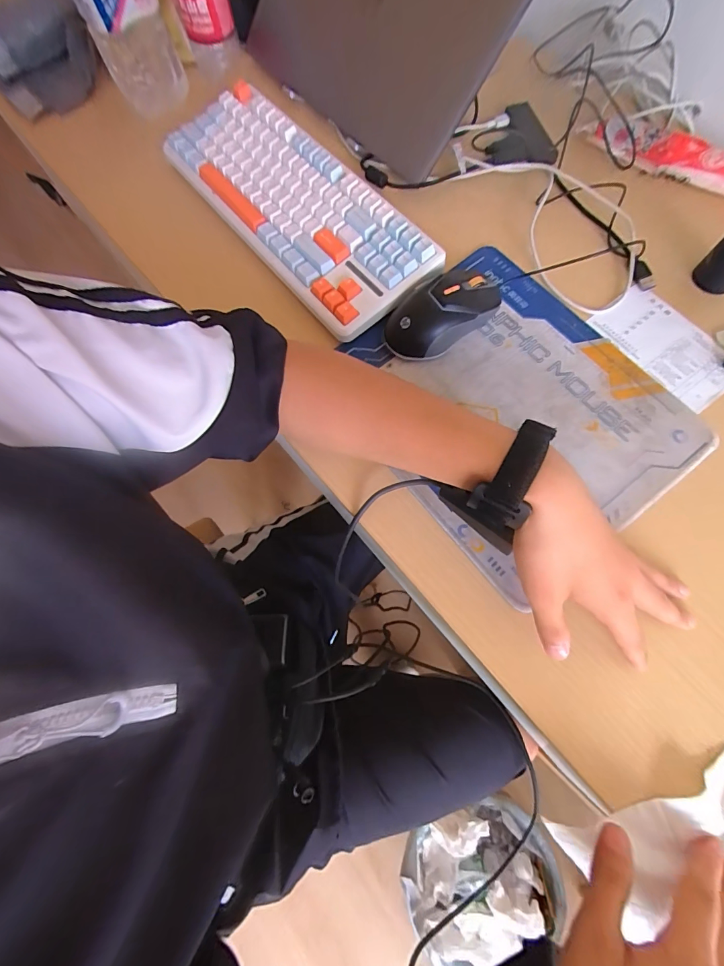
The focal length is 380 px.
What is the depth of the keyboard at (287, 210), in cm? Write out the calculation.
Opposite edges: (208, 106), (396, 305)
Physical span ≈ 29.7 cm
Span in pixels = √((396 − 208)² + (305 − 106)²) = 274 px
Distance from the camera = focal length × physical span ÷ span in pixels = 380 × 29.7 ÷ 274 = 41.2 cm
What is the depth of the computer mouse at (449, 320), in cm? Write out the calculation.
Opposite edges: (389, 350), (490, 278)
Physical span ≈ 11.9 cm
Span in pixels = √((490 − 389)² + (350 − 278)²) = 124 px
Distance from the camera = focal length × physical span ÷ span in pixels = 380 × 11.9 ÷ 124 = 36.5 cm
